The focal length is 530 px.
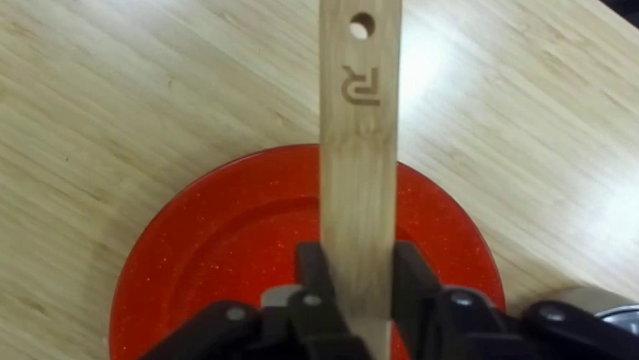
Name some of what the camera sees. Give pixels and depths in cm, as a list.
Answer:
- spatula (358, 190): 15.8 cm
- logo (360, 86): 15.6 cm

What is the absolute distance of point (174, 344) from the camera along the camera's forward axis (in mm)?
104

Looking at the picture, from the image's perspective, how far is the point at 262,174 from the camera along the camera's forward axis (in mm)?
323

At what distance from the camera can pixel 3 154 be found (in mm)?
322

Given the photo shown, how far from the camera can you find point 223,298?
0.347 metres

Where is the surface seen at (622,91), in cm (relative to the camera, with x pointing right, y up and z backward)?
(19.5, 5.6, -37.2)

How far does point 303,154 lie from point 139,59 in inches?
4.71

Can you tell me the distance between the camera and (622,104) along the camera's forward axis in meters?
0.373

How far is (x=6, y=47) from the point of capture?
1.036 feet

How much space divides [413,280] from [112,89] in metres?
0.254

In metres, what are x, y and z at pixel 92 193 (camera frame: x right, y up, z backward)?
(-0.148, -0.009, -0.333)

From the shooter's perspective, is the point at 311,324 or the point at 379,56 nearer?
the point at 311,324

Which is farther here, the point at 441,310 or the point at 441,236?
the point at 441,236

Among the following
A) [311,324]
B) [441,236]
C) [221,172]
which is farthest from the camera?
[441,236]

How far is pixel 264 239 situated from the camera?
345mm

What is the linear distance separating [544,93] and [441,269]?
133 millimetres

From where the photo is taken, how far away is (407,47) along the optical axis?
1.152 ft

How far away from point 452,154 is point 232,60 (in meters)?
0.157
